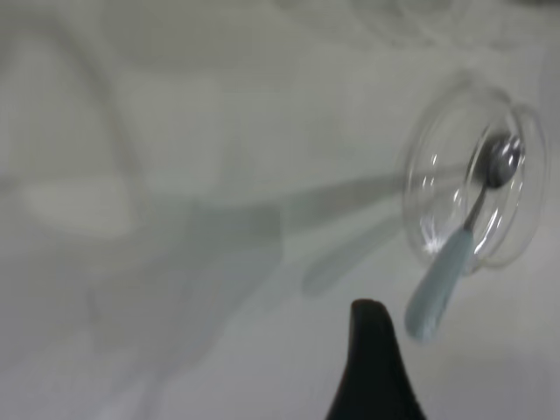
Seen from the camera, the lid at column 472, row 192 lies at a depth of 27.3 centimeters.
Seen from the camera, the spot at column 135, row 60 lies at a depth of 15.0 centimeters.
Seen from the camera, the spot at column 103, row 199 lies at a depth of 15.2 centimeters.
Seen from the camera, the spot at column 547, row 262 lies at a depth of 34.5 centimeters.
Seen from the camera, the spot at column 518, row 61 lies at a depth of 27.9 centimeters.
